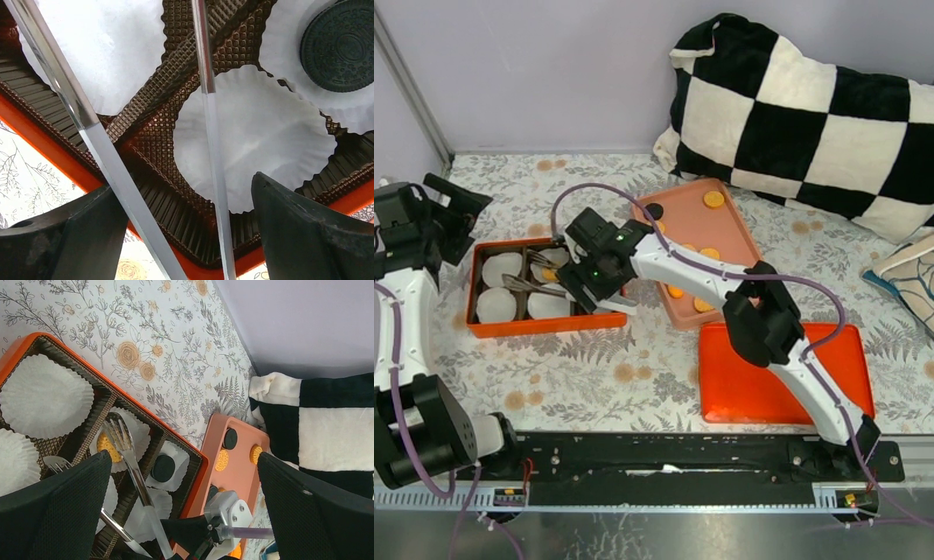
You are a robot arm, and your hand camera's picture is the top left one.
(1) How far does the arm still need to advance before the fingertips are even with the black cookie at column 350, row 43?
Solution: Still 4.1 centimeters.
(2) Tell me whether the black cookie at column 350, row 43 is left or right of the end effector.
Solution: Hmm, right.
